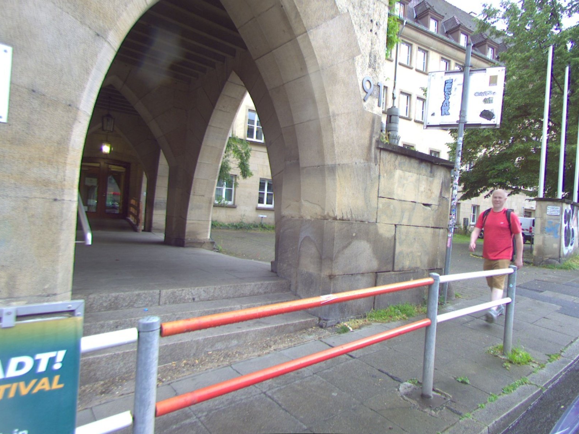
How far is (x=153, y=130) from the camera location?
818cm

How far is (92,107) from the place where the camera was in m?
2.62

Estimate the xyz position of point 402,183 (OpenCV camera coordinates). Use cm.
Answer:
(155, -44, 484)

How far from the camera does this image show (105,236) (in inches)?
352

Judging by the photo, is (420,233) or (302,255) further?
(420,233)

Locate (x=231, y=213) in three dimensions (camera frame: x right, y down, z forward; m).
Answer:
(-3.36, -0.19, 21.02)

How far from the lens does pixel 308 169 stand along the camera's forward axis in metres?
4.34

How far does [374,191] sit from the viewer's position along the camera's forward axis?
14.8ft

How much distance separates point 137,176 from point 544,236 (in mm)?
15334

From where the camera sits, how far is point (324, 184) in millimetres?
4151

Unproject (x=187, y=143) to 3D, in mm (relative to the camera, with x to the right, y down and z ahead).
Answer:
(-2229, -1551, 8004)

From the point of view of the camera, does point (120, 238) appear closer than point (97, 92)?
No

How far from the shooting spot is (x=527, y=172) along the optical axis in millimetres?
16291

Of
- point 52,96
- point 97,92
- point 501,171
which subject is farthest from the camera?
point 501,171

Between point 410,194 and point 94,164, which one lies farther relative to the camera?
point 94,164

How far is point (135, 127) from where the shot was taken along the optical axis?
38.5ft

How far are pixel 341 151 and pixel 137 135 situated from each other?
9.63 m

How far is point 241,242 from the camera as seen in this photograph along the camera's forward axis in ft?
41.0

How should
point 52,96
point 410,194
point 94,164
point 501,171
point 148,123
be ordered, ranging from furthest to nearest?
point 501,171 → point 94,164 → point 148,123 → point 410,194 → point 52,96

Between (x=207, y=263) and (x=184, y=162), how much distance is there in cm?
343

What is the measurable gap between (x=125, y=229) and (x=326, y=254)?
9.35 m

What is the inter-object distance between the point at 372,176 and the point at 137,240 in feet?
19.9

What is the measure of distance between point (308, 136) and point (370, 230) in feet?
4.45
